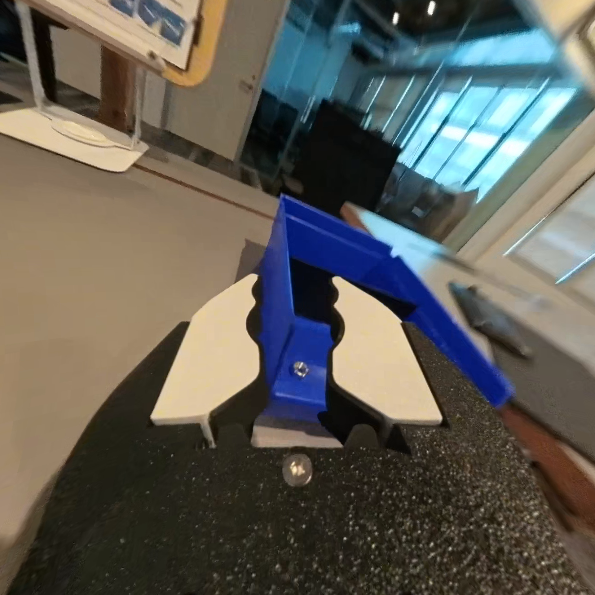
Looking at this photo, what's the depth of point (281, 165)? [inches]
The depth is 146.4 inches.

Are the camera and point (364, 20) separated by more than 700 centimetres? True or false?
False

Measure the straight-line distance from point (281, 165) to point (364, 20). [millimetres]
Roughly 2544 millimetres.

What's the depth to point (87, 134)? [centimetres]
Roughly 44.1 centimetres from the viewpoint.

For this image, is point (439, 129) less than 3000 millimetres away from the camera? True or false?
False

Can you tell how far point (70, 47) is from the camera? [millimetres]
Estimated at 2625 millimetres.

